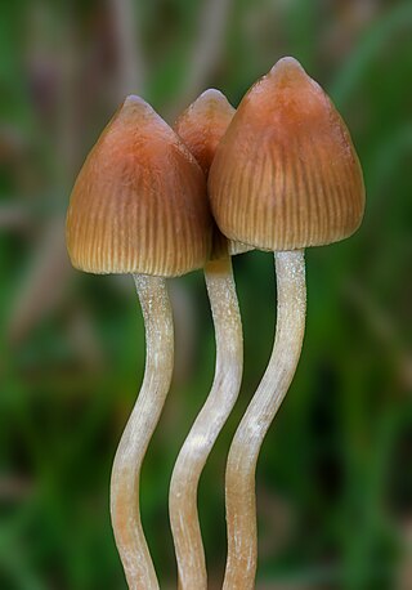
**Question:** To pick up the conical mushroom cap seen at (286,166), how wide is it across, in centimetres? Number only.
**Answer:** 1.2

